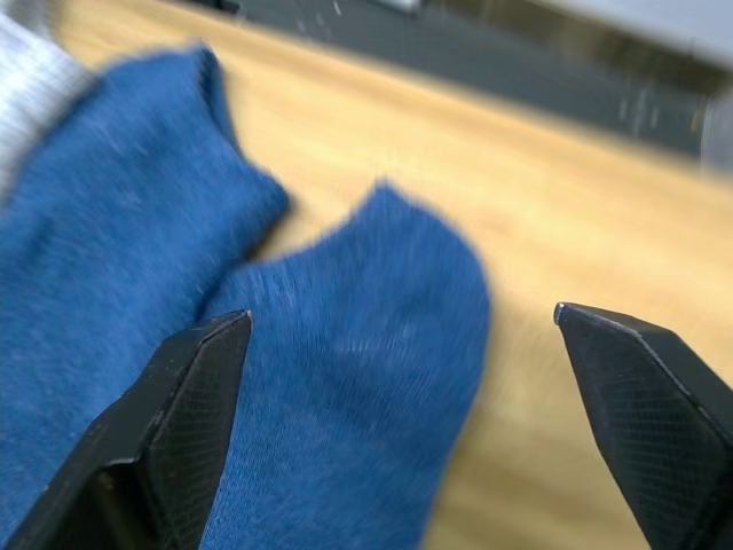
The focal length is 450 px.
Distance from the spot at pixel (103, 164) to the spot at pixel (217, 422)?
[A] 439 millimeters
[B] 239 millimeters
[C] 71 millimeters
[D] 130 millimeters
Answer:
D
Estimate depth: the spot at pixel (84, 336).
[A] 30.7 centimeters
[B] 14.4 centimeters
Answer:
B
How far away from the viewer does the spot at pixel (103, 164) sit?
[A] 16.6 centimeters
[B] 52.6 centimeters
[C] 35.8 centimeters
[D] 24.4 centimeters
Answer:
A
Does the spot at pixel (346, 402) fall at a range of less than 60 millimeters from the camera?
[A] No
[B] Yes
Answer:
A
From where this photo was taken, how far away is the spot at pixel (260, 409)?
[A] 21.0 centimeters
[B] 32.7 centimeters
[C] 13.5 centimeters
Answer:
C
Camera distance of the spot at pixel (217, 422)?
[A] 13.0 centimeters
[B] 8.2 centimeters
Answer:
B
